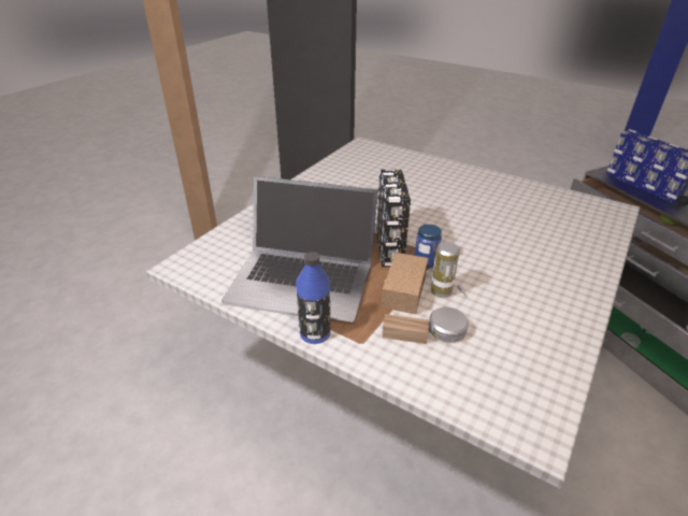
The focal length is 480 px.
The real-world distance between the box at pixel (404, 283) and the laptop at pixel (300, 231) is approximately thirty-two centimetres.
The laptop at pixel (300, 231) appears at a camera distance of one hundred twenty-six centimetres.
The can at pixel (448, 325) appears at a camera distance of one hundred four centimetres.
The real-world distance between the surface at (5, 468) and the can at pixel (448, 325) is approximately one hundred forty-five centimetres.
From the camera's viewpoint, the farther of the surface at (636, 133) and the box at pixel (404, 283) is the surface at (636, 133).
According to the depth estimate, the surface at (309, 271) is ninety-five centimetres from the camera.
